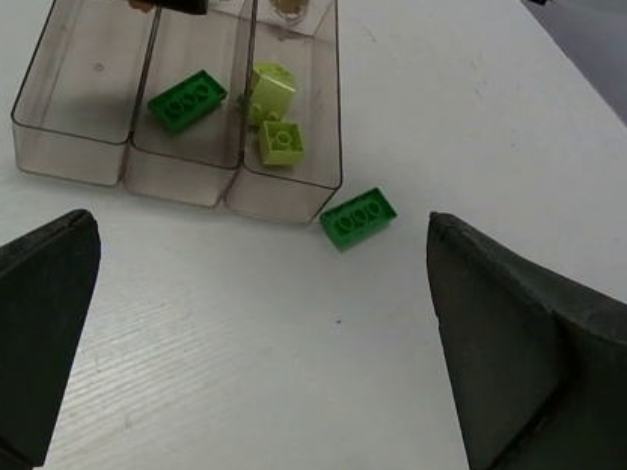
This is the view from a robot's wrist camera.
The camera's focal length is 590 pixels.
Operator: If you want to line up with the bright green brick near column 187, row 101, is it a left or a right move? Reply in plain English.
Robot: The lateral correction needed for the bright green brick near column 187, row 101 is to the left.
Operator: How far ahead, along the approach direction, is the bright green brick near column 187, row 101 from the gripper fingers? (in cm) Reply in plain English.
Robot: The fingertips would draw even with the bright green brick near column 187, row 101 after a forward move of 27.4 cm.
